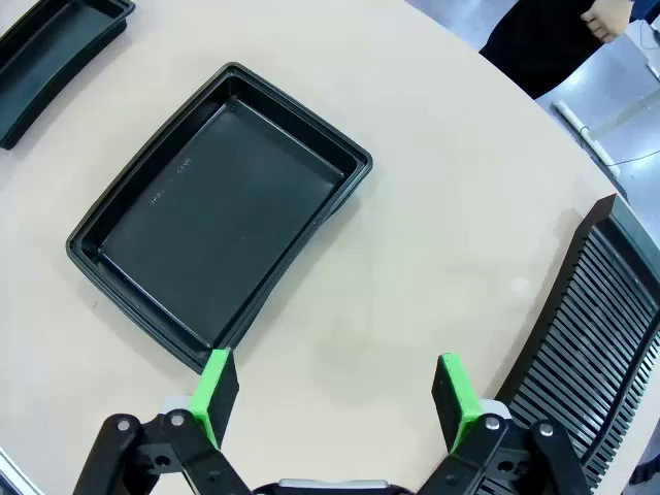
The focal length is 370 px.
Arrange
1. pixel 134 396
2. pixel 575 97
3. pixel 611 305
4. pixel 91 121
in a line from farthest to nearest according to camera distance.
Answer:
pixel 575 97
pixel 611 305
pixel 91 121
pixel 134 396

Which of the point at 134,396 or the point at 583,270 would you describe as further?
the point at 583,270

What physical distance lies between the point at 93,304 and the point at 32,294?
63 mm

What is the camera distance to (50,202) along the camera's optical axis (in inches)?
9.49

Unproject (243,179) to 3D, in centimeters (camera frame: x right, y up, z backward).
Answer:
(-6.5, 5.8, -26.9)

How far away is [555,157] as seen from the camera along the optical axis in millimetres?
322

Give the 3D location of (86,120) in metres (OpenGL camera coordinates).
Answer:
(-0.212, 0.119, -0.255)

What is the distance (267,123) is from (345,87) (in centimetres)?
7.6

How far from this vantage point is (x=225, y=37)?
0.938ft

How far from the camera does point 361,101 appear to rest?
0.29 meters

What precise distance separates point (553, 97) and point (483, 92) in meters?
1.59

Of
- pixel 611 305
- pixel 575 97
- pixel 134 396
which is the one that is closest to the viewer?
pixel 134 396

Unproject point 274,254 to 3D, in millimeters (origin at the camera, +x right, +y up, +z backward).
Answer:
(-40, 2, -263)

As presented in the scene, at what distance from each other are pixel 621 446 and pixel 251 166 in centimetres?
48.7

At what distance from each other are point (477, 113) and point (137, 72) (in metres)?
0.32

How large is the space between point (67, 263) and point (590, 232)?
0.46m

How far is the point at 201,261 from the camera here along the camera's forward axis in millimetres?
255

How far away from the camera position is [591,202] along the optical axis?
1.057ft

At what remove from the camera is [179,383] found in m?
0.24

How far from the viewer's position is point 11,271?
0.744 feet

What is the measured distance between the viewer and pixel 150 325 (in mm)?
213

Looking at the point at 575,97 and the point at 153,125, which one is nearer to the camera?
the point at 153,125
